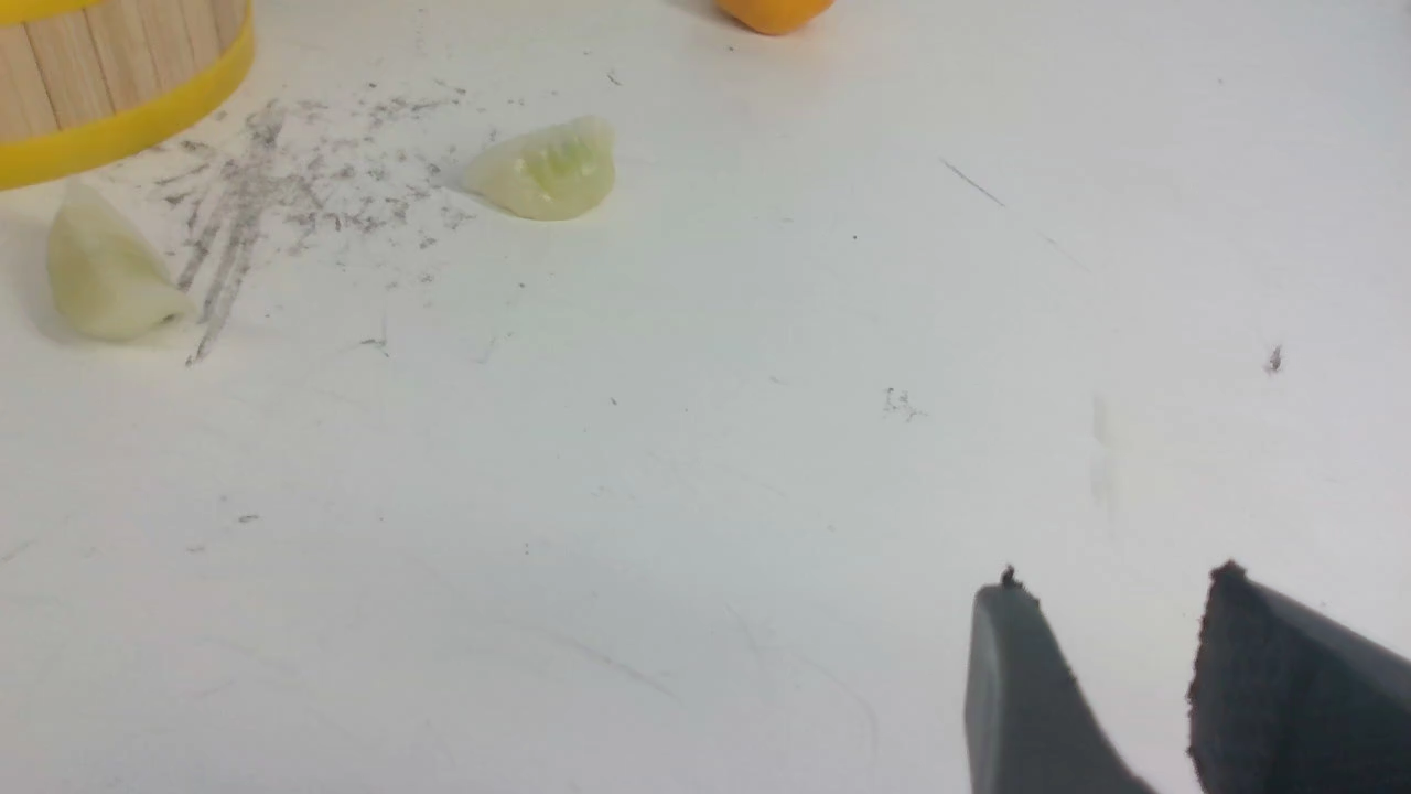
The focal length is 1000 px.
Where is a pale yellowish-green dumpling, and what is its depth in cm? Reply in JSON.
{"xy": [546, 174], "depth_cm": 35.0}
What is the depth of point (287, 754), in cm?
20.8
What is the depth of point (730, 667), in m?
0.238
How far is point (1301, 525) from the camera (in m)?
0.300
